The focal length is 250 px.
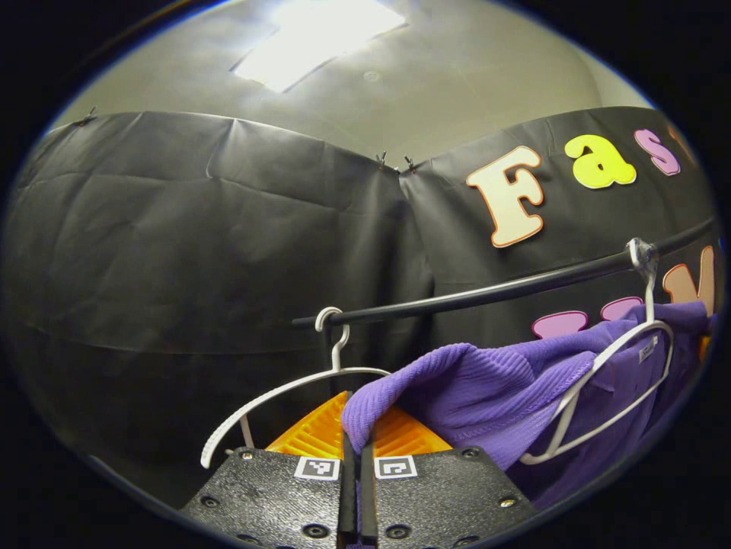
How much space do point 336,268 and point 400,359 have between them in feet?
1.048

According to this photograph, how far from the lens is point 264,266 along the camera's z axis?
41.9 cm

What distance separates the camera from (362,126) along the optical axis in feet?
4.965

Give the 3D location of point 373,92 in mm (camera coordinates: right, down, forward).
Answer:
(77, -1606, 1395)

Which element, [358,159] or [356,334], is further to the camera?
[358,159]

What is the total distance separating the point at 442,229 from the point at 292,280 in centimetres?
55.1

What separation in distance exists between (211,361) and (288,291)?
0.665 feet

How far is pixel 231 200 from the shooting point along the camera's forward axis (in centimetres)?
41.8

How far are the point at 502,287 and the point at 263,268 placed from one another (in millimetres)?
382

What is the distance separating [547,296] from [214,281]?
73.0 cm

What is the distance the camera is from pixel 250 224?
1.409 feet

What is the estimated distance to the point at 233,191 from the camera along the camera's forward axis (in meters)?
0.428

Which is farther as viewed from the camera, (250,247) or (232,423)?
(250,247)

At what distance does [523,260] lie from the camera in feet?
1.829

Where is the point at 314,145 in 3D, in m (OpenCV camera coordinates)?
(-0.158, -0.467, 0.663)

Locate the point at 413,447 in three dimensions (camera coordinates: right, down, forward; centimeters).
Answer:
(2.0, 8.1, 7.6)

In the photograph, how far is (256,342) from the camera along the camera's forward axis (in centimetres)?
35.7

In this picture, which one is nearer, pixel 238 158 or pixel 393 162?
pixel 238 158

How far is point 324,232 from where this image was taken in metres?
0.557

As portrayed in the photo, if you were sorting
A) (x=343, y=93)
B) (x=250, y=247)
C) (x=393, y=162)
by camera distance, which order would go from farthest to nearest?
(x=343, y=93), (x=393, y=162), (x=250, y=247)

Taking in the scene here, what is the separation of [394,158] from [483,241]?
71.7 centimetres

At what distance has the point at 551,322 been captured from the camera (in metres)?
0.463

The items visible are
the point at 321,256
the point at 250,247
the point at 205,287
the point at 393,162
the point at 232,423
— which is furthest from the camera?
the point at 393,162
